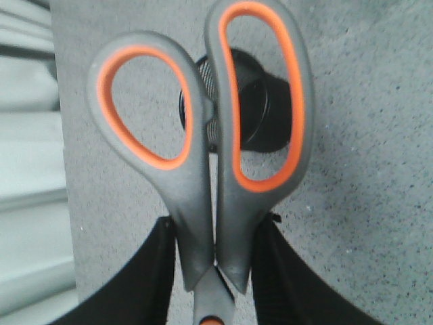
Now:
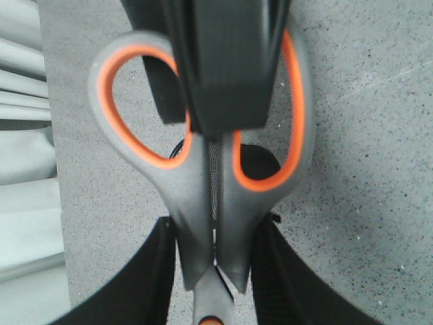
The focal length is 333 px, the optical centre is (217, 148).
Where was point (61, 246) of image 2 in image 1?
[64, 182]
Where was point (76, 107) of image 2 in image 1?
[81, 37]
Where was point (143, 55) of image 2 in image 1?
moved
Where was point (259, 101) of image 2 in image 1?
moved
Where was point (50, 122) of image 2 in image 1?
[53, 57]
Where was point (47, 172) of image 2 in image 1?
[49, 106]
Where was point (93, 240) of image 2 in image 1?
[96, 176]
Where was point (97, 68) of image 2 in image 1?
moved
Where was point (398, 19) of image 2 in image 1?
out of view
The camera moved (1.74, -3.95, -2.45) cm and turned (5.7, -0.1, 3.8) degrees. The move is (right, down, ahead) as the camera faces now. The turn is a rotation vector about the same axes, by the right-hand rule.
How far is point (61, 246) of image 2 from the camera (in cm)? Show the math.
In image 1: (64, 182)
Lens distortion: small
Corrected for the turn = (64, 182) rotated by (-5.7, 0.1, -3.8) degrees = (66, 226)
Disparity in y = 226 - 246 = -20 px
Pixels from centre = 226 - 148 = 78 px
Depth = (focal length * move down - pixels from centre * move ahead) / disparity = (333 * (-3.95) - 78 * (-2.45)) / (-20) = (-1315.35 - (-191.1)) / (-20) = -1124.25 / (-20) = 56.2 cm
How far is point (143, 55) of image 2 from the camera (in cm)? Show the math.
In image 1: it moved, so can't triangulate
Estimated depth ~ 12.4 cm
